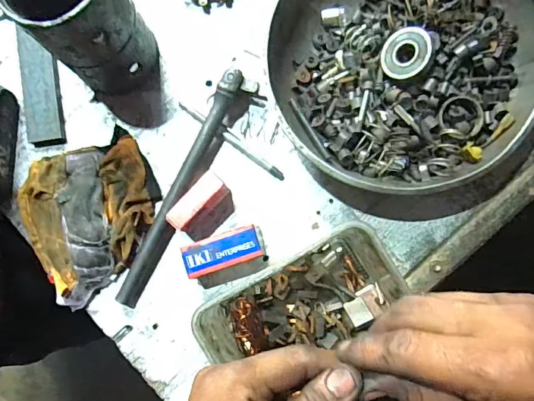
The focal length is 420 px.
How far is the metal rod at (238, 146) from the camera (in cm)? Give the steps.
Edges: (183, 103), (284, 180)
Actual size: about 12.9 cm
Size in the image = sqrt((284 - 183)^2 + (180 - 103)^2) = 127 px
Distance from the camera = focal length * actual size / size in the image = 420 * 12.9 / 127 = 42.7 cm
